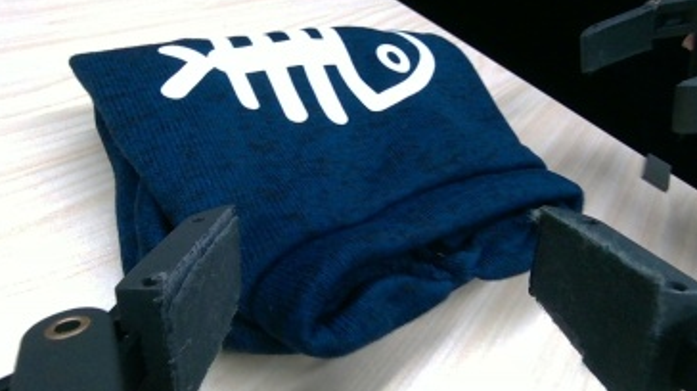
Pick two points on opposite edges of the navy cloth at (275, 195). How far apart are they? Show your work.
Real span ≈ 18.9 cm
Edge pixels: (118, 217), (537, 159)
Apparent span = √((537 - 118)² + (217 - 159)²) = 423 px
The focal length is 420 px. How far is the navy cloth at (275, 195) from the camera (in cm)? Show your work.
Depth = focal length × real span / apparent span = 420 × 18.9 / 423 = 18.8 cm
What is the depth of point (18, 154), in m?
0.178
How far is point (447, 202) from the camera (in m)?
0.166
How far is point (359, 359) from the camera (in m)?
0.161
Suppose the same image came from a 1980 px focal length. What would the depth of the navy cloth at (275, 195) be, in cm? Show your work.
Depth = focal length × real span / apparent span = 1980 × 18.9 / 423 = 88.5 cm
